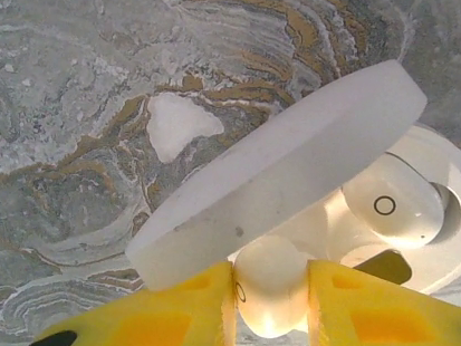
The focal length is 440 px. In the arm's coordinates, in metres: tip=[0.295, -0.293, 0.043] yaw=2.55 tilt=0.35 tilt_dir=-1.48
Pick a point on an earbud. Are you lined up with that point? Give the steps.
Earbud: pixel (402, 208)
Spot straight below the gripper: (268, 284)
Error right in the image ≈ 0.027 m
Error up in the image ≈ 0.018 m
Image right, in the arm's axes = (cos(yaw), sin(yaw)) = (cos(2.55), sin(2.55)) = (-0.830, 0.558)
Image up, in the arm's axes = (-sin(yaw), cos(yaw)) = (-0.558, -0.830)
Move = error right × image right + error up × image up = 0.027 × (-0.830, 0.558) + 0.018 × (-0.558, -0.830) = (-0.032, 0.000) m
New position = tip + move = (0.295, -0.293) + (-0.032, 0.000) = (0.263, -0.293) m
Length of the move = √((-0.032)² + 0.000²) = 0.032 m
Lined up (within 0.02 m)? 0.032 ≥ 0.02, so no
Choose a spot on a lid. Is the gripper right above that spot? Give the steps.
Lid: pixel (315, 146)
Spot straight below the gripper: (268, 284)
Error right in the image ≈ 0.013 m
Error up in the image ≈ 0.038 m
Image right, in the arm's axes = (cos(yaw), sin(yaw)) = (cos(2.55), sin(2.55)) = (-0.830, 0.558)
Image up, in the arm's axes = (-sin(yaw), cos(yaw)) = (-0.558, -0.830)
Move = error right × image right + error up × image up = 0.013 × (-0.830, 0.558) + 0.038 × (-0.558, -0.830) = (-0.032, -0.024) m
New position = tip + move = (0.295, -0.293) + (-0.032, -0.024) = (0.263, -0.317) m
Length of the move = √((-0.032)² + (-0.024)²) = 0.040 m
Lined up (within 0.02 m)? 0.040 ≥ 0.02, so no
